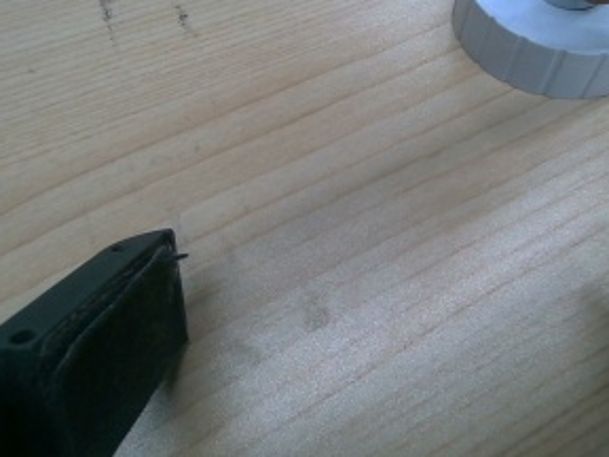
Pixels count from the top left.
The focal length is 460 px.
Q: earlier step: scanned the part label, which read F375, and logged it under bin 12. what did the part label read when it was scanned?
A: the part label read F375.
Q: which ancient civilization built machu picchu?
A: machu picchu was built by the inca.
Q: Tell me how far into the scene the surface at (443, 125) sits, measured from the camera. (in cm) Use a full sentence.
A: Measured from the camera, the surface at (443, 125) is 11.5cm away.
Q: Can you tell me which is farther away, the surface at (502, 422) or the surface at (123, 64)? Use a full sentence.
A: For the surface at (502, 422) versus the surface at (123, 64), the deeper object is the surface at (123, 64).
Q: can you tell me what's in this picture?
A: it's a close view of a light wooden surface with a black gripper finger at the lower left and part of a round grey ridged object at the top right.
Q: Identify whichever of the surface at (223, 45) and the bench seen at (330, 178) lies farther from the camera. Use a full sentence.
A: Out of the surface at (223, 45) and the bench seen at (330, 178), the one further from the camera is the surface at (223, 45).
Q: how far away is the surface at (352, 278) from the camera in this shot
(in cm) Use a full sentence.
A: Along the camera's viewing axis, the surface at (352, 278) is 10.0cm out.
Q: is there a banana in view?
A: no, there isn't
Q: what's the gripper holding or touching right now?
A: nothing that i can see
